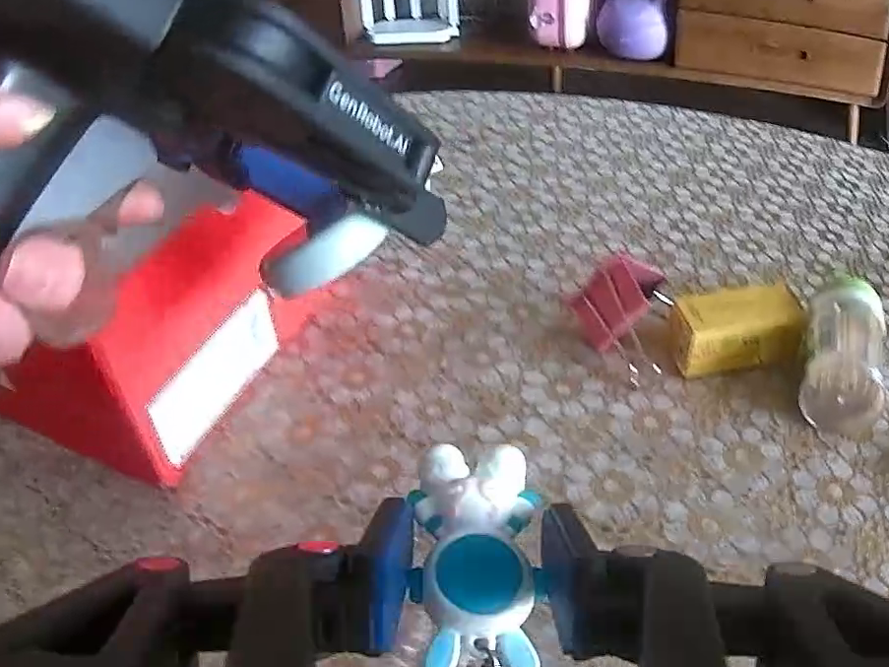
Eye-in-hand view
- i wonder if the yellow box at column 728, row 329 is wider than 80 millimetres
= nope
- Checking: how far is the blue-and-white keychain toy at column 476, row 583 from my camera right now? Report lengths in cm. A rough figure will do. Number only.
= 13
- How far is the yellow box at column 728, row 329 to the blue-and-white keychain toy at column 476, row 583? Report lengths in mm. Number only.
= 271
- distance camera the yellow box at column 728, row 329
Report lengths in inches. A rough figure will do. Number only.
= 14
